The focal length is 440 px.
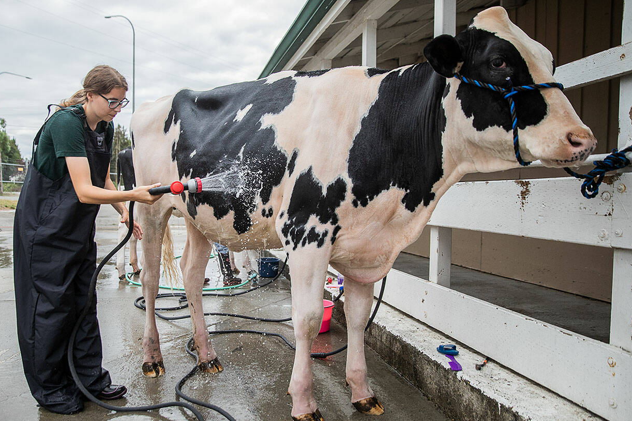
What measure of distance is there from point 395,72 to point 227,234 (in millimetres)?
1415

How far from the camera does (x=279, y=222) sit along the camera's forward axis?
240 centimetres

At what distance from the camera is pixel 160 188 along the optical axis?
7.81ft

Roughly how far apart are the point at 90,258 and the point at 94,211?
0.31 m

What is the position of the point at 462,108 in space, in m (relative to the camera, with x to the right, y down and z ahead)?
(0.67, -0.47, 2.02)

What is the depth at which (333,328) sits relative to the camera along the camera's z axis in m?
4.17

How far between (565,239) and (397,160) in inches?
36.3

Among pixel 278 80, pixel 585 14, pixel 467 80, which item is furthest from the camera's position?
pixel 585 14

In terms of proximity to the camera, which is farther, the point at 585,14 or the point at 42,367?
the point at 585,14

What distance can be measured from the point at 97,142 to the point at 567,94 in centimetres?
451

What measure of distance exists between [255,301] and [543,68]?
160 inches

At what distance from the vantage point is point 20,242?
2.54 meters

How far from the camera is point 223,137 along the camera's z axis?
9.06 feet

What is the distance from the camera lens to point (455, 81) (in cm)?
206

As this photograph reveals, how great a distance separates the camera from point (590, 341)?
2032 millimetres

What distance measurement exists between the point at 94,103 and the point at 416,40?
5.22 metres

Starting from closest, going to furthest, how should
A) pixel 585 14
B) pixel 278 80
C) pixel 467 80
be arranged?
pixel 467 80
pixel 278 80
pixel 585 14

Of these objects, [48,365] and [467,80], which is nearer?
[467,80]

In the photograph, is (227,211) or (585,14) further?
(585,14)

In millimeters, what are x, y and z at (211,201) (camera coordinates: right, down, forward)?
(-656, -59, 2745)

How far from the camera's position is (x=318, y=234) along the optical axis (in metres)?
2.28

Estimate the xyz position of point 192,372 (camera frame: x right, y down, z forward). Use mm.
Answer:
(-856, 1123, 3010)

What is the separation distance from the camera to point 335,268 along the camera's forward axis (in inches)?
105
